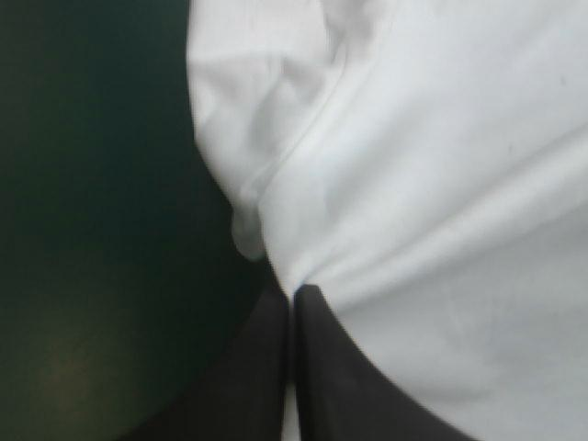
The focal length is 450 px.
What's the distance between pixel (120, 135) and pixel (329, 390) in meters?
0.250 m.

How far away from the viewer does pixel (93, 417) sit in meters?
0.273 m.

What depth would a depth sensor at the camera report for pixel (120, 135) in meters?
0.284 m.

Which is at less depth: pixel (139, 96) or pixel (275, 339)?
Pixel (275, 339).

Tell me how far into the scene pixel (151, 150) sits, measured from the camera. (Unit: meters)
0.285 m.

